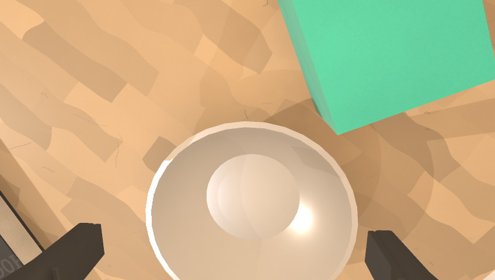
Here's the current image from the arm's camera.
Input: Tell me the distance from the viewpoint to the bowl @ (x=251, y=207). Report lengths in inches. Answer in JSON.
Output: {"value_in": 7.8}
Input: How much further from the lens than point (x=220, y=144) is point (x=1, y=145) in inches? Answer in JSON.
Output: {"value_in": 1.1}
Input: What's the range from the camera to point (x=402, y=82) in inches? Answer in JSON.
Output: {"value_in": 4.7}
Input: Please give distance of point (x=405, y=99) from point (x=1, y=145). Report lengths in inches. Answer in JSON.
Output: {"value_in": 9.4}
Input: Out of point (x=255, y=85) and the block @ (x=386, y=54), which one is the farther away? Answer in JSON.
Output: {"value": "point (x=255, y=85)"}
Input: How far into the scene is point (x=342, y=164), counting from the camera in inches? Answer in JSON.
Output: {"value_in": 7.5}
